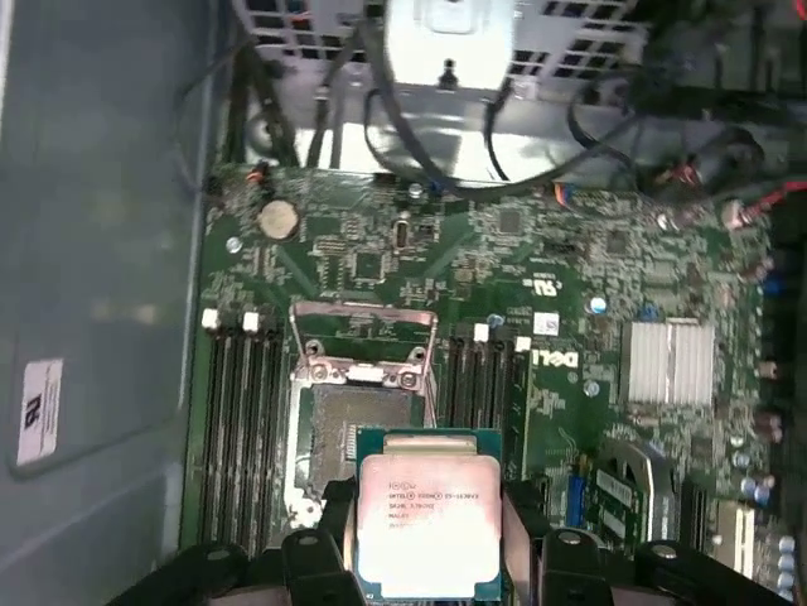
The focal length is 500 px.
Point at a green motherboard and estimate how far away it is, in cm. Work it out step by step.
Position in the image: (556, 297)
Opposite edges: (194, 355), (757, 393)
Apparent span = √((757 − 194)² + (393 − 355)²) = 564 px
Physical span ≈ 30.2 cm
Depth = focal length × physical span / apparent span = 500 × 30.2 / 564 = 26.8 cm
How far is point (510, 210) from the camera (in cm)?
26.9
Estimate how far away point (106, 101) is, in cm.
16.9
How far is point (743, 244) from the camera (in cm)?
27.0
